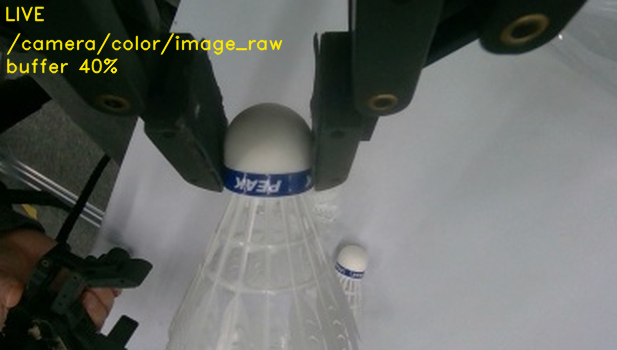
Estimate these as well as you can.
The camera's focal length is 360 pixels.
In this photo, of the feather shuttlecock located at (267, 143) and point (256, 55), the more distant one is point (256, 55).
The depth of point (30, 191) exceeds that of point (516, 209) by 1.040 metres.
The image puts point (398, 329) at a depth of 0.351 metres.
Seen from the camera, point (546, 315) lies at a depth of 0.309 metres.
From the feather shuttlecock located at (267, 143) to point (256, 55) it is 0.200 metres.
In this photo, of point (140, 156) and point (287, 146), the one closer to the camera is point (287, 146).
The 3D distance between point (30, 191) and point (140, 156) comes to 1.328 metres.
